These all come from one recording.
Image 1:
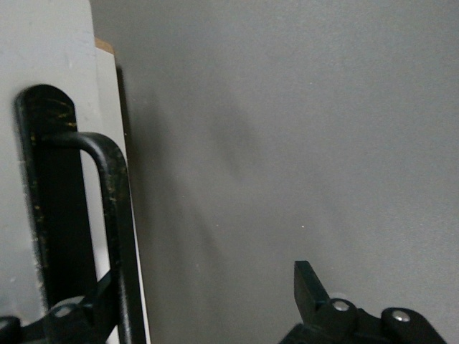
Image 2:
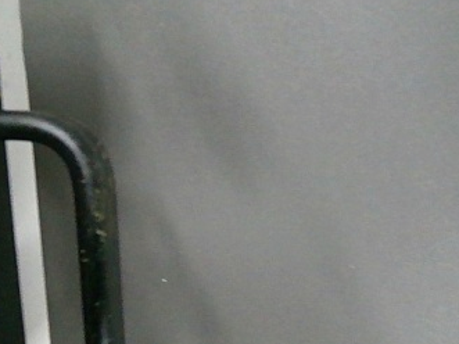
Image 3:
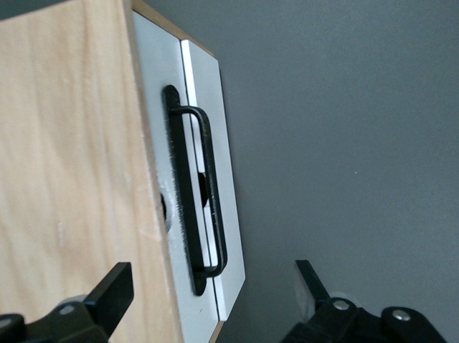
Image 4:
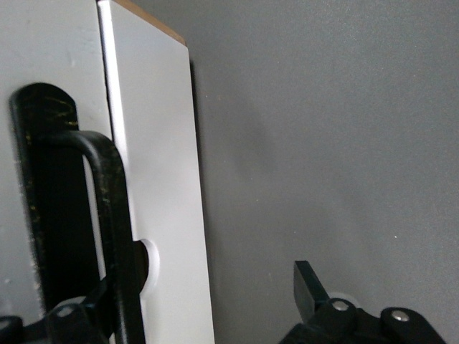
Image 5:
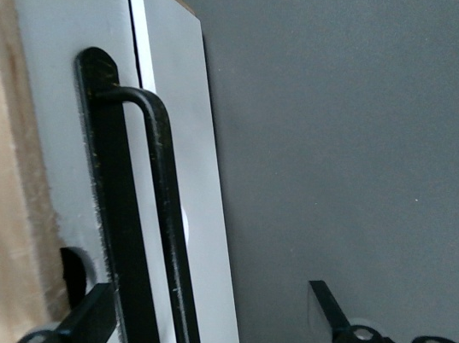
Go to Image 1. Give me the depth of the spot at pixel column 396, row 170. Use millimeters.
~236 mm
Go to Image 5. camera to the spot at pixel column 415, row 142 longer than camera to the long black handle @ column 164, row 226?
Yes
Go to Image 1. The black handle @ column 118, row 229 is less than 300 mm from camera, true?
Yes
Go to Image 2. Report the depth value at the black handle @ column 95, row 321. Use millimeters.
~133 mm
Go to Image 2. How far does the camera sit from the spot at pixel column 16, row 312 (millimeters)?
~156 mm
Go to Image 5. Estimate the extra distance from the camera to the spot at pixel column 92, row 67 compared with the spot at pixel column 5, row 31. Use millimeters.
~41 mm
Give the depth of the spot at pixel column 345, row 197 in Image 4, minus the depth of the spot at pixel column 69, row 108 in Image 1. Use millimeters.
101 mm
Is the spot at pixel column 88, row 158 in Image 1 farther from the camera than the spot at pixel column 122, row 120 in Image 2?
No
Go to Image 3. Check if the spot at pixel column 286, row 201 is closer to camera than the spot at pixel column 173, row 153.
No
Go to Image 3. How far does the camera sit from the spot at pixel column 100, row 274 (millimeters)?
~244 mm
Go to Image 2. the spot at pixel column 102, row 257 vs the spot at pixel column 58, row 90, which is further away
The spot at pixel column 58, row 90
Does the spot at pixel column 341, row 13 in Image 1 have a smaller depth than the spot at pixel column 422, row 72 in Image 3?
Yes
